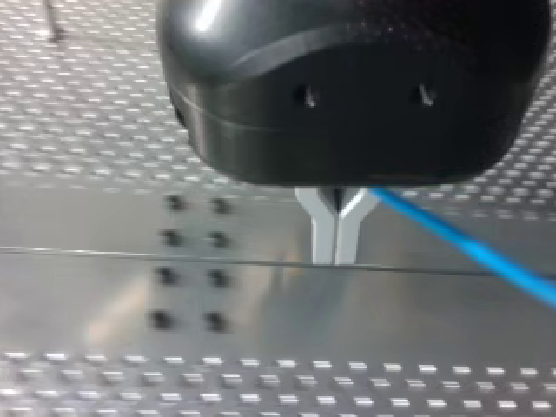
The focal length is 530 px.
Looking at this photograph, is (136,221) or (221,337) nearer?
(221,337)

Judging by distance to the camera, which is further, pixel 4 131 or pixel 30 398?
pixel 4 131

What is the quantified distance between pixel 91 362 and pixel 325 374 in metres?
0.12

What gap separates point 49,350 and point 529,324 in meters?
0.28

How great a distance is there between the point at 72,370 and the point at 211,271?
9.3cm

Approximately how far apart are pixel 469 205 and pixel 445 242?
4.6cm

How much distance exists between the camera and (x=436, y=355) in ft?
0.98

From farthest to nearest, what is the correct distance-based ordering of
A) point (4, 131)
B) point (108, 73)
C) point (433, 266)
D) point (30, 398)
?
point (108, 73) > point (4, 131) > point (433, 266) > point (30, 398)

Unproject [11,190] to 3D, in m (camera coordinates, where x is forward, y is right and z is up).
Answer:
(0.351, -0.173, 0.012)

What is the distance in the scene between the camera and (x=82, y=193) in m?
0.36

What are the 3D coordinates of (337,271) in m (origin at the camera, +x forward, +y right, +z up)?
(0.332, 0.038, -0.040)

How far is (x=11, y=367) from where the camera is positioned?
0.27 meters

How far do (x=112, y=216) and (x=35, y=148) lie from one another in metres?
0.09

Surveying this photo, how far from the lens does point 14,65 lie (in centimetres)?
44.4

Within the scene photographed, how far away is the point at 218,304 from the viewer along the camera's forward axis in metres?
0.31

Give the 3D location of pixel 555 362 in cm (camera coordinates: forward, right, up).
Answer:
(30.2, 16.2, -9.0)

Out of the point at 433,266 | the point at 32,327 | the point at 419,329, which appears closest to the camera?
the point at 32,327

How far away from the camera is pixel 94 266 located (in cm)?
31.7

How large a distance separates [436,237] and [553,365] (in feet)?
0.35

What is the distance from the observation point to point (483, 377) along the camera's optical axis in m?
0.29

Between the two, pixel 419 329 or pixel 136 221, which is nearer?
pixel 419 329

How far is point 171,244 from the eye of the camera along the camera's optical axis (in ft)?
1.09

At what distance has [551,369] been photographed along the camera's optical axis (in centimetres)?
29.9
